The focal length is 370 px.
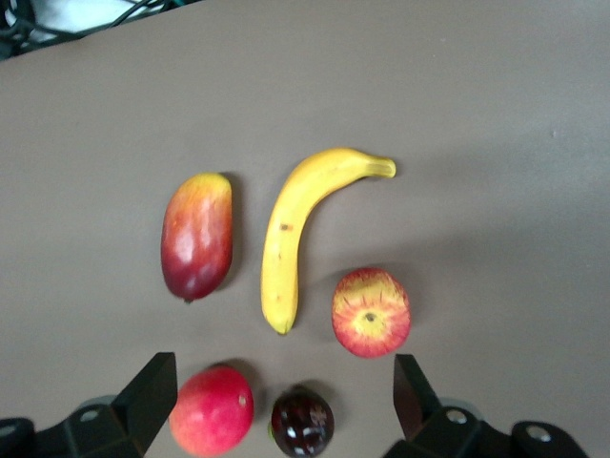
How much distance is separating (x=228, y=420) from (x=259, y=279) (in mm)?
132

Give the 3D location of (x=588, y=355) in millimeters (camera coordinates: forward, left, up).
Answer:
(339, -259, -113)

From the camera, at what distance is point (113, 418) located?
0.103m

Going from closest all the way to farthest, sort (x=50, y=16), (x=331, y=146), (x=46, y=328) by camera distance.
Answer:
(x=331, y=146) → (x=50, y=16) → (x=46, y=328)

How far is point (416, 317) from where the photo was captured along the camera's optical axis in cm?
35.7

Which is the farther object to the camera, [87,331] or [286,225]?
[87,331]

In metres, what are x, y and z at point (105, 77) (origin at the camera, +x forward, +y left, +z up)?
(0.377, 0.209, 0.160)

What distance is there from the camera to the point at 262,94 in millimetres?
357

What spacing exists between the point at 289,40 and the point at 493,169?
225 mm

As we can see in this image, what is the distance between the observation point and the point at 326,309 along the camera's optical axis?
36.9cm

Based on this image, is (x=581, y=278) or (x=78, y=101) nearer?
(x=581, y=278)

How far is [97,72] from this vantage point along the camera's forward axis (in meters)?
0.377

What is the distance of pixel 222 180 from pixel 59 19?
0.829 ft

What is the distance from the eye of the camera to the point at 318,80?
348mm

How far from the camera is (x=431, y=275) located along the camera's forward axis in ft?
1.153

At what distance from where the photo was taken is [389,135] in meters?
0.344

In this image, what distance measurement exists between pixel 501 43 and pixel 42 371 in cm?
58.5

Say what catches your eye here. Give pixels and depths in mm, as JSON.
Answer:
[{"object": "dark glossy fruit", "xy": [302, 423], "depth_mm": 331}, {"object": "banana", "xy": [291, 239], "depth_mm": 329}, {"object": "plain pinkish-red fruit", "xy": [212, 411], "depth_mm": 330}]
